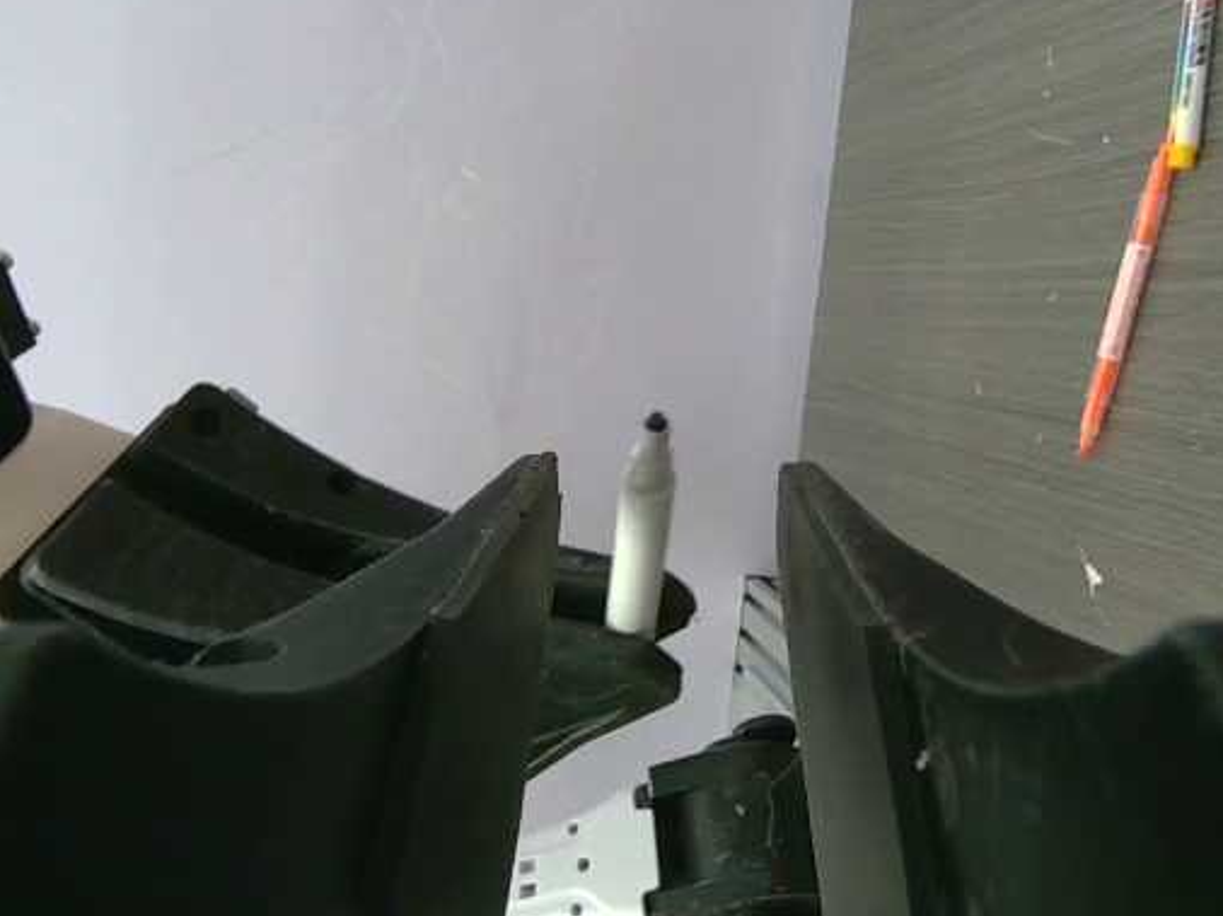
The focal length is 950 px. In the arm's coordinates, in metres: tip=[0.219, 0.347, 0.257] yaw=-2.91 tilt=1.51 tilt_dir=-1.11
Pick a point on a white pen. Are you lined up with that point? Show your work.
White pen: pixel (648, 487)
Going straight down, the gripper lands at: (666, 479)
Error right in the picture ~ -0.006 m
Error up in the picture ~ 0.000 m
Picture right, in the arm's axes = (cos(yaw), sin(yaw)) = (cos(-2.91), sin(-2.91)) = (-0.973, -0.230)
Picture up, in the arm's axes = (-sin(yaw), cos(yaw)) = (0.230, -0.973)
Move = error right * picture right + error up * picture up = -0.006 * (-0.973, -0.230) + 0.000 * (0.230, -0.973) = (0.006, 0.001) m
Goal = tip + move = (0.219, 0.347) + (0.006, 0.001) = (0.225, 0.348) m
Distance to move = sqrt(0.006**2 + 0.001**2) = 0.006 m
Lined up (within 0.02 m)? 0.006 < 0.02, so yes
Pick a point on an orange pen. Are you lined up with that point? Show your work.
Orange pen: pixel (1154, 204)
Going straight down, the gripper lands at: (666, 479)
Error right in the picture ~ -0.107 m, after correcting for the viewing angle (in raw pixels, the point is right of the landing spot)
Error up in the picture ~ 0.174 m
Picture right, in the arm's axes = (cos(yaw), sin(yaw)) = (cos(-2.91), sin(-2.91)) = (-0.973, -0.230)
Picture up, in the arm's axes = (-sin(yaw), cos(yaw)) = (0.230, -0.973)
Move = error right * picture right + error up * picture up = -0.107 * (-0.973, -0.230) + 0.174 * (0.230, -0.973) = (0.144, -0.145) m
Goal = tip + move = (0.219, 0.347) + (0.144, -0.145) = (0.363, 0.202) m
Distance to move = sqrt(0.144**2 + (-0.145)**2) = 0.204 m
Lined up (within 0.02 m)? 0.204 >= 0.02, so no
